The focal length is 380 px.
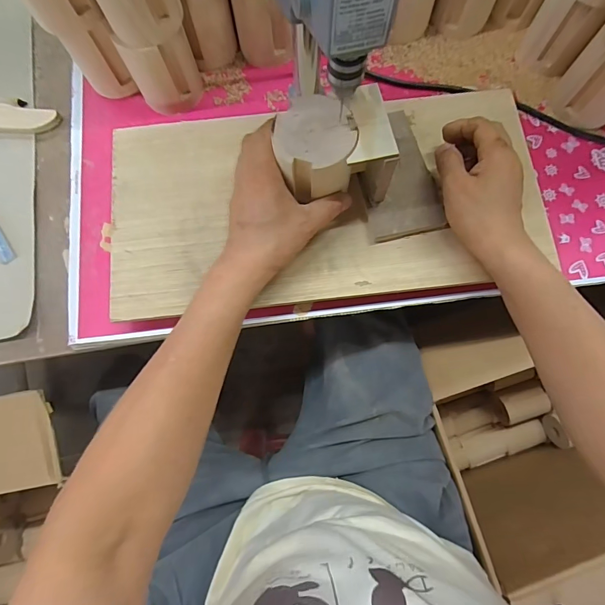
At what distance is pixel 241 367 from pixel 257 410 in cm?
13.0

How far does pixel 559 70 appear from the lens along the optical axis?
46.9 cm

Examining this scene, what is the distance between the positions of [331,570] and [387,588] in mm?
51

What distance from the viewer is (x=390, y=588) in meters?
0.260

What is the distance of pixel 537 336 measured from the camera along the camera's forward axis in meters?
0.354

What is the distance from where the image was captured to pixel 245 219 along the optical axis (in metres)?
0.361

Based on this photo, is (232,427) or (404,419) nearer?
(404,419)

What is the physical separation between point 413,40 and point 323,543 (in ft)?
1.982

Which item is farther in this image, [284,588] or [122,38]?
[122,38]

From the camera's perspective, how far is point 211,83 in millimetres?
510

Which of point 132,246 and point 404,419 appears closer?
point 132,246

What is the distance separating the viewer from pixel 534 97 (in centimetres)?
49.1

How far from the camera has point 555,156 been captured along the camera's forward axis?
0.472m

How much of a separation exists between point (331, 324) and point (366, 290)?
197 millimetres

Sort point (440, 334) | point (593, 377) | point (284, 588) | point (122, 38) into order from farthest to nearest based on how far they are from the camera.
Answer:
point (440, 334), point (122, 38), point (593, 377), point (284, 588)

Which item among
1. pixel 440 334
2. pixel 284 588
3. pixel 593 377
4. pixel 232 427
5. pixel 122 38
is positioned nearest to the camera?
pixel 284 588

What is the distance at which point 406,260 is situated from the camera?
418mm

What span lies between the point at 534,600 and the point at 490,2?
0.779 metres

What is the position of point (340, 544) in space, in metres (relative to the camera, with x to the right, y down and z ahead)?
(0.032, 0.205, 0.323)

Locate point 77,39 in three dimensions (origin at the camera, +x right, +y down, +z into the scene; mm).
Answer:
(-247, -289, 418)

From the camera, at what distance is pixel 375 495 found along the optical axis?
1.525 ft

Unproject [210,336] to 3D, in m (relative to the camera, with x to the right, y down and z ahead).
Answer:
(-0.080, 0.030, 0.329)
